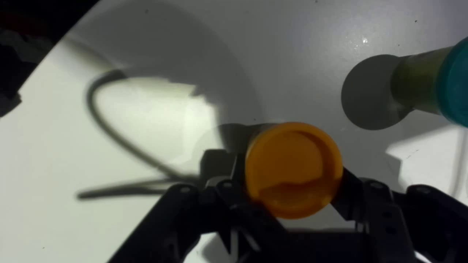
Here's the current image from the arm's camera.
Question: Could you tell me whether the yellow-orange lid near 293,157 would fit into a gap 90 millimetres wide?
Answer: yes

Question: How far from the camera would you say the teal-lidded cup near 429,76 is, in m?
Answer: 0.149 metres

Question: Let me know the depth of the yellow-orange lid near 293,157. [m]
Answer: 0.145 metres

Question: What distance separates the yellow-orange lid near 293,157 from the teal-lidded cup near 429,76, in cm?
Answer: 8.9 centimetres

